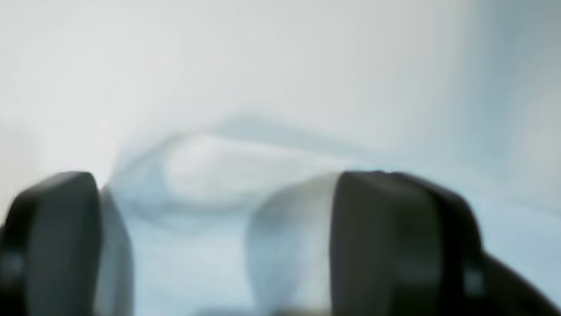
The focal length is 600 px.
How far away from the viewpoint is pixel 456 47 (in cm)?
13.3

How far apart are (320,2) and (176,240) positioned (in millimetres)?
59

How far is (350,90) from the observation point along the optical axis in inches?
5.10

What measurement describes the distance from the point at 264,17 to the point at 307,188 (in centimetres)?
3.7

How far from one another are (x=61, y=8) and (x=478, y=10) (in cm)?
8.8

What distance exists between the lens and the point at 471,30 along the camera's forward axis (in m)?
0.134

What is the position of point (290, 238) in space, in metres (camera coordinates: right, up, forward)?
(0.002, -0.017, 0.125)

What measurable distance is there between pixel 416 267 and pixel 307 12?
0.230 ft

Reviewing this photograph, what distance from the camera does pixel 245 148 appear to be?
0.414 ft

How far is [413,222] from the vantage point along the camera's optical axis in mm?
82

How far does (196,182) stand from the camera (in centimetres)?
12.4

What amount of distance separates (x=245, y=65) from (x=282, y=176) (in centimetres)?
2.4

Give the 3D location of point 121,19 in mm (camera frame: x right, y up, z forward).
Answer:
(-34, 29, 129)

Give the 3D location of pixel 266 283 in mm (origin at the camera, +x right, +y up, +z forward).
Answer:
(-3, -26, 123)

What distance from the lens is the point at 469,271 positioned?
81 mm

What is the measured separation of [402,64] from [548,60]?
0.103 feet

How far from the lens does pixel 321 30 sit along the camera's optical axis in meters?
0.131

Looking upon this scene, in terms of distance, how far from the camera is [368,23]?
0.435 ft
